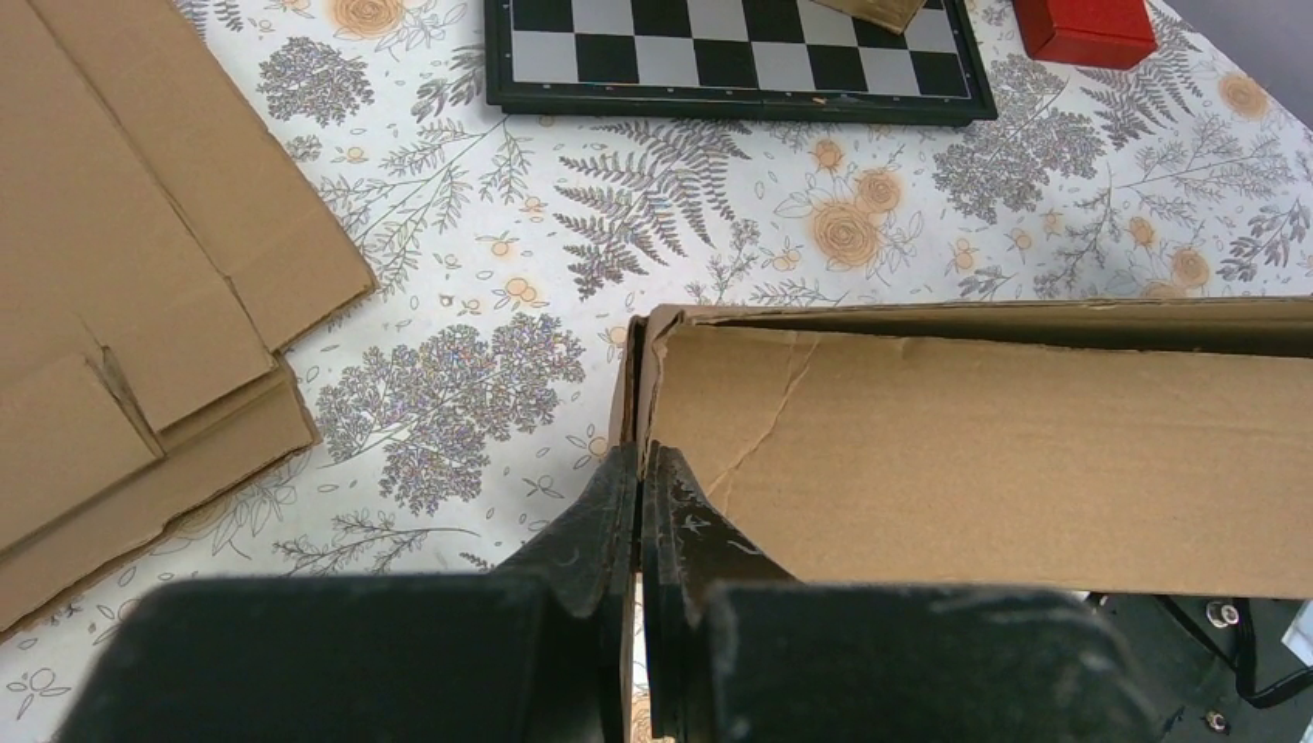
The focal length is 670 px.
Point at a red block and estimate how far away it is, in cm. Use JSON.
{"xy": [1078, 31], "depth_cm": 45.3}
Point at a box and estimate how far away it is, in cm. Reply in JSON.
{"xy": [1036, 445], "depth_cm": 16.9}
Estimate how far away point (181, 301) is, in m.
0.313
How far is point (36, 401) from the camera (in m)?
0.278
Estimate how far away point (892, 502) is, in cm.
16.6
